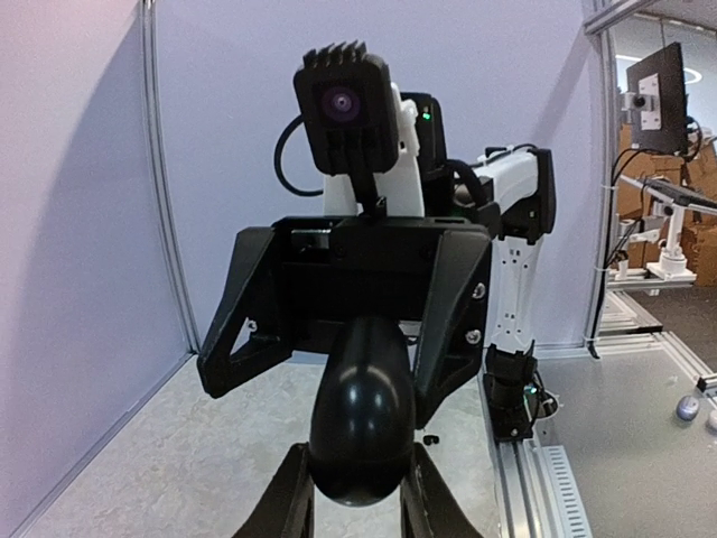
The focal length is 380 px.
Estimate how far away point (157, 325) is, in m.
0.846
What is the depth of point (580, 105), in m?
0.651
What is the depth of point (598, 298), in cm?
74.9
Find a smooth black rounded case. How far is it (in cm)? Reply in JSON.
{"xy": [361, 409], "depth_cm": 7.6}
